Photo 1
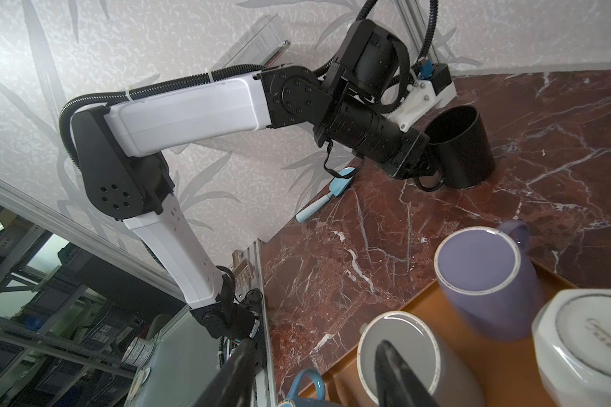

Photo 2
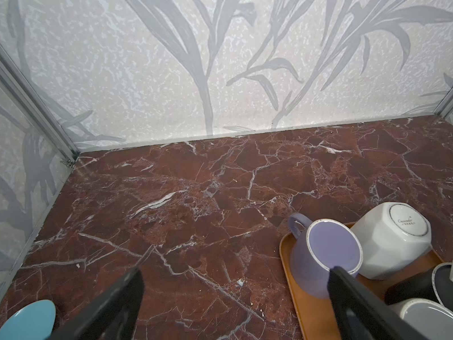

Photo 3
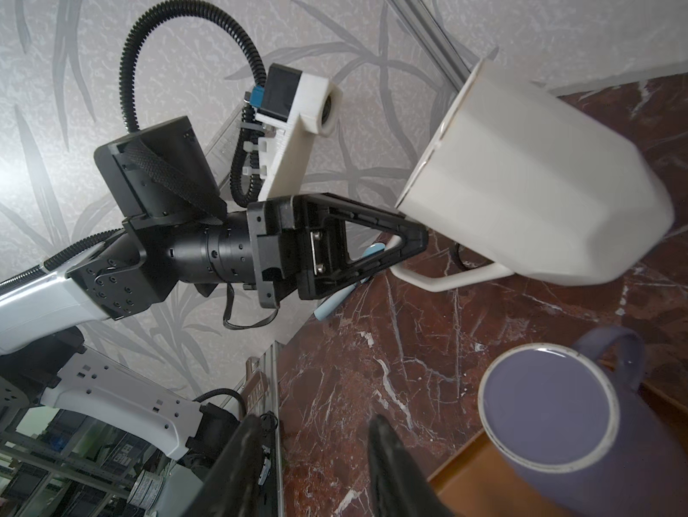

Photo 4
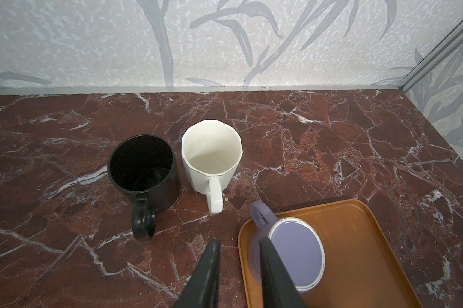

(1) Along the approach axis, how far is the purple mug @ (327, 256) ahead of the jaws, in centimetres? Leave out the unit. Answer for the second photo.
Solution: 11.5
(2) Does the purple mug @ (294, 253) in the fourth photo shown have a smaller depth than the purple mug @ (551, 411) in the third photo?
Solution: no
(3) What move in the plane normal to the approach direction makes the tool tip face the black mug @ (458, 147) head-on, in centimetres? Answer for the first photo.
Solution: 22.2 to the right, 1.1 up
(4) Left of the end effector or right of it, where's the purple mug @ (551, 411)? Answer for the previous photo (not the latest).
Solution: right
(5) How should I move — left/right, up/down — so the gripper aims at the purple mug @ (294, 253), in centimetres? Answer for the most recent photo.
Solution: 6.7 to the right, 12.3 down
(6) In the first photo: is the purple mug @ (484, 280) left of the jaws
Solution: no
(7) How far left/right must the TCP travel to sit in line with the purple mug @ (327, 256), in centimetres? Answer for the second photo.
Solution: 12.4 to the right
